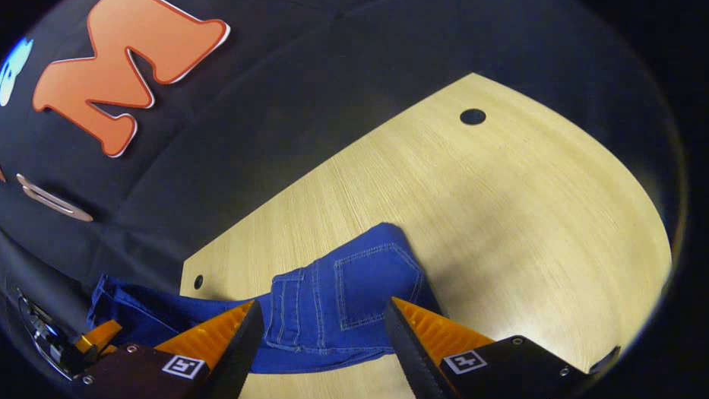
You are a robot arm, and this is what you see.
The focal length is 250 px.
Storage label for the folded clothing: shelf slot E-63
Query: Depth reading at the spot at (x=246, y=246)? Answer in a sentence.
Result: The depth is 0.559 metres.
Query: Estimate the camera's range to the table located at (x=514, y=213). Answer in a sentence.
Result: I'd say 0.293 metres.
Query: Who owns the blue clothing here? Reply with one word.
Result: Unknown
Query: What distance is the spot at (x=173, y=144) from the camera at? Answer in a sentence.
Result: Its depth is about 0.354 metres.
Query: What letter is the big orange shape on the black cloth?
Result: M
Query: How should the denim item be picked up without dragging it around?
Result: Grip a thick fold and lift slowly
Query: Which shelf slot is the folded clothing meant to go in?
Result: Slot E-63
Query: the spot at (x=489, y=143) vs the spot at (x=239, y=241), which is further away
Answer in a sentence.
Result: It's the spot at (x=239, y=241).
